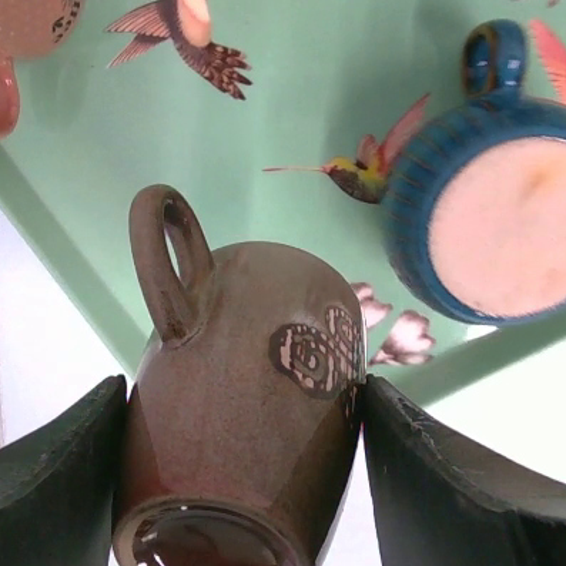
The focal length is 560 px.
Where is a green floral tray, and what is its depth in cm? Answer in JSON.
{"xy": [344, 52], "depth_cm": 22.7}
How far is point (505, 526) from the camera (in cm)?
6.4
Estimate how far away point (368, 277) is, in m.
0.263
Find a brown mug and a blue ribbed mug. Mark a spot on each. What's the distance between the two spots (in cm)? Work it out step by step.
Brown mug: at (243, 434), depth ≈ 11.5 cm
Blue ribbed mug: at (505, 198), depth ≈ 18.4 cm
Difference in the image plane ≈ 10.7 cm
Depth difference = 18.4 − 11.5 = 6.9 cm
Total distance = √(difference in the image plane² + depth difference²) = √(10.7² + 6.9²) = 12.7 cm
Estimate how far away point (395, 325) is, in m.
0.271
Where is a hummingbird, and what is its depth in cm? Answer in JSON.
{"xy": [359, 177], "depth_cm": 24.6}
